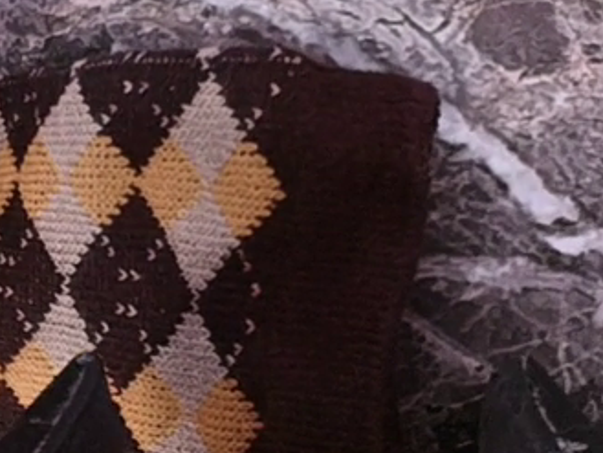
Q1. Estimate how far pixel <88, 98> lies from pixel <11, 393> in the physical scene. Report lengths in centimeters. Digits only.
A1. 6.0

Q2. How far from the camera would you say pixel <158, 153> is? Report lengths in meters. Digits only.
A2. 0.106

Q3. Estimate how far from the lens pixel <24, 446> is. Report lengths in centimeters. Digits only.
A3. 6.0

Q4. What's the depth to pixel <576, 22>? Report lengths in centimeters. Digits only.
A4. 9.3

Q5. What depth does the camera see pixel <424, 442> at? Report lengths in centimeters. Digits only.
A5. 9.8

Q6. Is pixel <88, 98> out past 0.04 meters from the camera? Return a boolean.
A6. True

